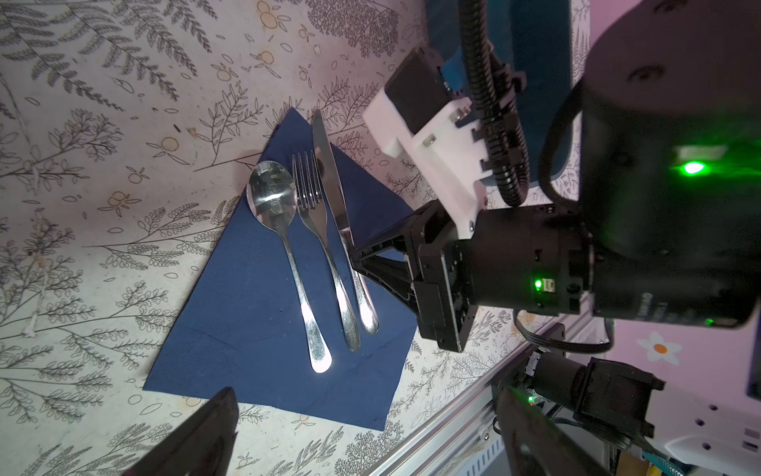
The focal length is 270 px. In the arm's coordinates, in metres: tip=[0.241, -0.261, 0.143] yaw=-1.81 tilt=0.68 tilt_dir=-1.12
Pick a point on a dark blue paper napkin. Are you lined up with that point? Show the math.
Dark blue paper napkin: at (236, 341)
Going straight down, the gripper lands at: (274, 312)
Gap right in the picture ≈ -0.028 m
Gap up in the picture ≈ -0.016 m
Picture right, in the arm's axes = (cos(yaw), sin(yaw)) = (cos(-1.81), sin(-1.81)) = (-0.237, -0.972)
Picture up, in the arm's axes = (-sin(yaw), cos(yaw)) = (0.972, -0.237)
Move = gap right × picture right + gap up × picture up = -0.028 × (-0.237, -0.972) + (-0.016) × (0.972, -0.237) = (-0.009, 0.031) m
Target = tip + move = (0.241, -0.261) + (-0.009, 0.031) = (0.232, -0.230) m
Length of the move = √((-0.009)² + 0.031²) = 0.032 m
Lined up (within 0.02 m)? 0.032 ≥ 0.02, so no
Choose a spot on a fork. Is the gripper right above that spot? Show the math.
Fork: at (313, 212)
Going straight down, the gripper lands at: (274, 312)
Gap right in the picture ≈ 0.030 m
Gap up in the picture ≈ 0.072 m
Picture right, in the arm's axes = (cos(yaw), sin(yaw)) = (cos(-1.81), sin(-1.81)) = (-0.237, -0.972)
Picture up, in the arm's axes = (-sin(yaw), cos(yaw)) = (0.972, -0.237)
Move = gap right × picture right + gap up × picture up = 0.030 × (-0.237, -0.972) + 0.072 × (0.972, -0.237) = (0.063, -0.046) m
Target = tip + move = (0.241, -0.261) + (0.063, -0.046) = (0.304, -0.307) m
Length of the move = √(0.063² + (-0.046)²) = 0.078 m
Lined up (within 0.02 m)? 0.078 ≥ 0.02, so no
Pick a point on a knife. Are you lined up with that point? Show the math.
Knife: at (331, 181)
Going straight down, the gripper lands at: (274, 312)
Gap right in the picture ≈ 0.045 m
Gap up in the picture ≈ 0.097 m
Picture right, in the arm's axes = (cos(yaw), sin(yaw)) = (cos(-1.81), sin(-1.81)) = (-0.237, -0.972)
Picture up, in the arm's axes = (-sin(yaw), cos(yaw)) = (0.972, -0.237)
Move = gap right × picture right + gap up × picture up = 0.045 × (-0.237, -0.972) + 0.097 × (0.972, -0.237) = (0.084, -0.067) m
Target = tip + move = (0.241, -0.261) + (0.084, -0.067) = (0.325, -0.328) m
Length of the move = √(0.084² + (-0.067)²) = 0.107 m
Lined up (within 0.02 m)? 0.107 ≥ 0.02, so no
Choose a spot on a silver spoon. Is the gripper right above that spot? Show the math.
Silver spoon: at (270, 189)
Going straight down, the gripper lands at: (274, 312)
Gap right in the picture ≈ -0.005 m
Gap up in the picture ≈ 0.085 m
Picture right, in the arm's axes = (cos(yaw), sin(yaw)) = (cos(-1.81), sin(-1.81)) = (-0.237, -0.972)
Picture up, in the arm's axes = (-sin(yaw), cos(yaw)) = (0.972, -0.237)
Move = gap right × picture right + gap up × picture up = -0.005 × (-0.237, -0.972) + 0.085 × (0.972, -0.237) = (0.084, -0.015) m
Target = tip + move = (0.241, -0.261) + (0.084, -0.015) = (0.325, -0.276) m
Length of the move = √(0.084² + (-0.015)²) = 0.085 m
Lined up (within 0.02 m)? 0.085 ≥ 0.02, so no
